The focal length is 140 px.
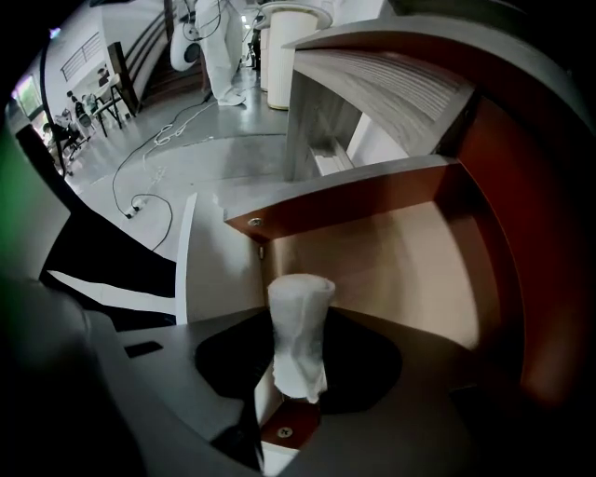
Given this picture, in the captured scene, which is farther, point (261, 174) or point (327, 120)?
point (261, 174)

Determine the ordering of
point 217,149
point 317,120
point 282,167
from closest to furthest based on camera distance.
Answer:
point 317,120
point 217,149
point 282,167

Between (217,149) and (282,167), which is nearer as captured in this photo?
(217,149)

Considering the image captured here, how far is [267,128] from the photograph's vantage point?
0.661 metres

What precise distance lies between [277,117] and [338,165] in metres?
0.556

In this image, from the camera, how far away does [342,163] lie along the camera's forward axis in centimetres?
60.4

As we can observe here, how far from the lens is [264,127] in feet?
2.175

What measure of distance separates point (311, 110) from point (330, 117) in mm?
99

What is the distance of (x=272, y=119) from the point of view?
0.716 meters

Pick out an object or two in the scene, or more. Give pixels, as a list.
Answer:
- open desk drawer (410, 251)

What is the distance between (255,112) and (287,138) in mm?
467

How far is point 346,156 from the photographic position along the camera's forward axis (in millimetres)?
600

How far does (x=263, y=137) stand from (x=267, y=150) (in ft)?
0.269

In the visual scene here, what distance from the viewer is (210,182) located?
773mm

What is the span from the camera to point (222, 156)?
0.662m

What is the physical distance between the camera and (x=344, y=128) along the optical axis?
59.5 cm

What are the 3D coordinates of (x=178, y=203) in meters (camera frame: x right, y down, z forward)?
(-0.714, -0.195, 0.667)

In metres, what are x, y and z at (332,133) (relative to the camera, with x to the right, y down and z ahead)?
(0.172, -0.529, 0.619)
